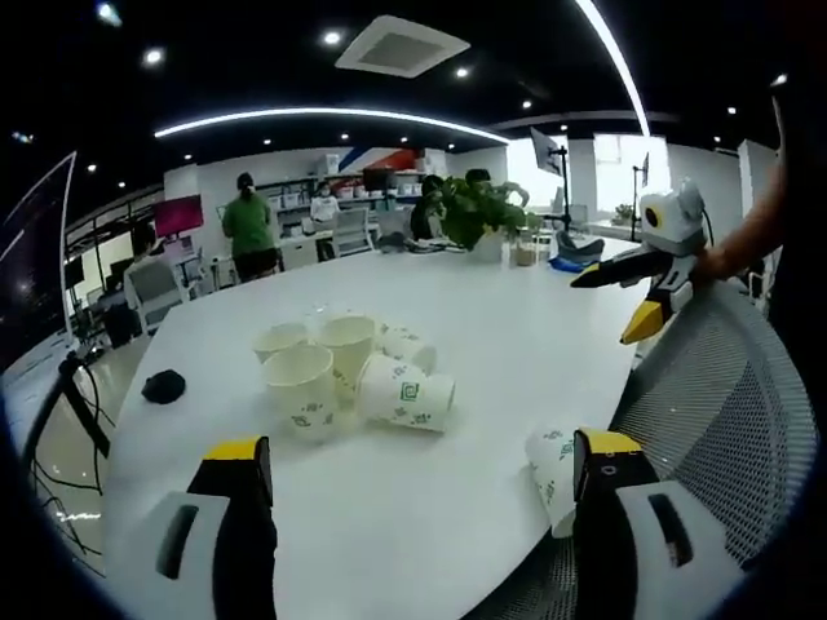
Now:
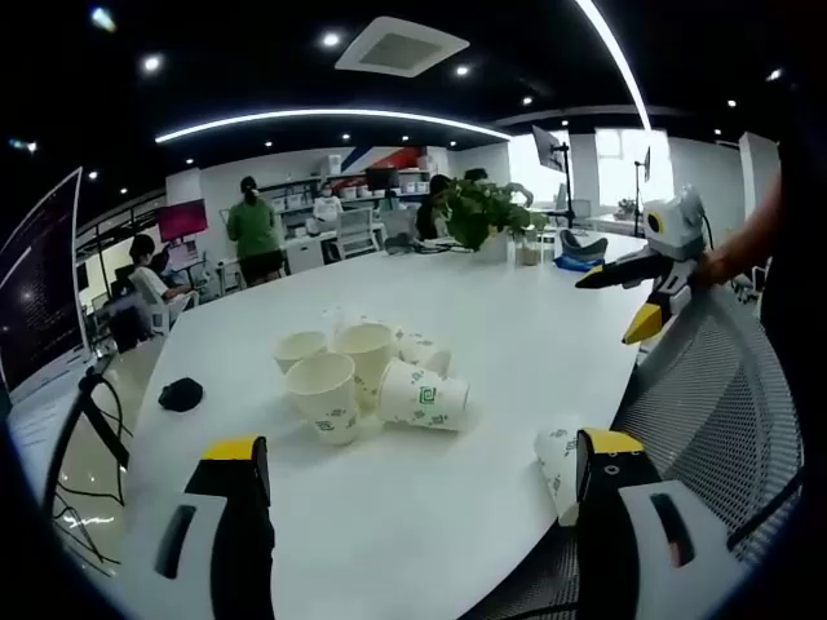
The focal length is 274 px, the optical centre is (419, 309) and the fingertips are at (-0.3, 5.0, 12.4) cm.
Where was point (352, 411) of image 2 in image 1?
[329, 406]
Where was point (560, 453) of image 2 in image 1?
[555, 457]
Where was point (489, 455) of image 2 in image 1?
[476, 457]
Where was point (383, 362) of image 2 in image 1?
[364, 355]
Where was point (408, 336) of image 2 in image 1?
[394, 330]
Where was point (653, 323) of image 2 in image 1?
[653, 321]
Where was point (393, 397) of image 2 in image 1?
[373, 392]
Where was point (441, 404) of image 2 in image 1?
[424, 402]
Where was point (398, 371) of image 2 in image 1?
[379, 365]
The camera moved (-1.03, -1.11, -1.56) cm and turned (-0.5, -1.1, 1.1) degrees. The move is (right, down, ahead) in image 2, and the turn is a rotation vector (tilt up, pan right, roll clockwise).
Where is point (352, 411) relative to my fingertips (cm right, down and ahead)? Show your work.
Same point in image 1: (329, 406)
Lens distortion: too large to triangulate
Estimated depth: about 25.5 cm
Right of the camera: about -6.8 cm
Down from the camera: about 10.2 cm
Offset = (right, down, depth) - fingertips = (-6.8, 10.2, 25.5) - (-0.3, 5.0, 12.4) = (-6.5, 5.2, 13.1) cm
Is that point where the fingertips would close? no
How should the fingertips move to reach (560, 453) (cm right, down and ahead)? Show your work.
Same point in image 1: (555, 457)
Lens distortion: too large to triangulate
Estimated depth: about 17.3 cm
Right of the camera: about 11.1 cm
Down from the camera: about 11.3 cm
Offset = (right, down, depth) - fingertips = (11.1, 11.3, 17.3) - (-0.3, 5.0, 12.4) = (11.4, 6.3, 4.9) cm
Is that point where the fingertips would close? no
